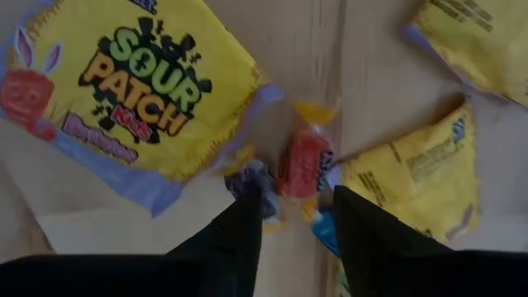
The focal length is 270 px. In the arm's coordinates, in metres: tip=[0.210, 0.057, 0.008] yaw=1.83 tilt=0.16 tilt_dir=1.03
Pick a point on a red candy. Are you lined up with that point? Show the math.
Red candy: at (301, 162)
Where the gripper would land: (288, 185)
Error right in the picture: about 0.005 m
Error up in the picture: about 0.011 m
Picture right, in the arm's axes = (cos(yaw), sin(yaw)) = (cos(1.83), sin(1.83)) = (-0.256, 0.967)
Picture up, in the arm's axes = (-sin(yaw), cos(yaw)) = (-0.967, -0.256)
Move = error right * picture right + error up * picture up = 0.005 * (-0.256, 0.967) + 0.011 * (-0.967, -0.256) = (-0.012, 0.002) m
Target = tip + move = (0.210, 0.057) + (-0.012, 0.002) = (0.198, 0.059) m
Length of the move = sqrt((-0.012)^2 + 0.002^2) = 0.012 m
Lined up (within 0.02 m)? 0.012 < 0.02, so yes
